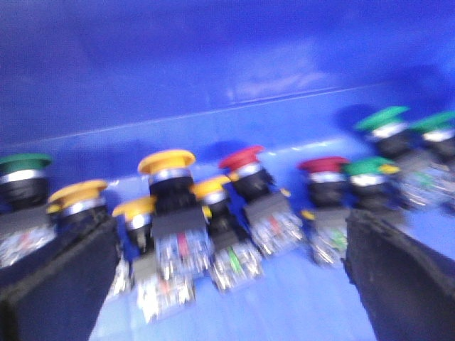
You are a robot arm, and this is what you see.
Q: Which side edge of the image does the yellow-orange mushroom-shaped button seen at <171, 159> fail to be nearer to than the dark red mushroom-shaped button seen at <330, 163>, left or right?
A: right
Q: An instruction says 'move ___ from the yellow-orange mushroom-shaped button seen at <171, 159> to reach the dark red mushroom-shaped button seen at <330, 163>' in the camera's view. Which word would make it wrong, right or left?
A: left
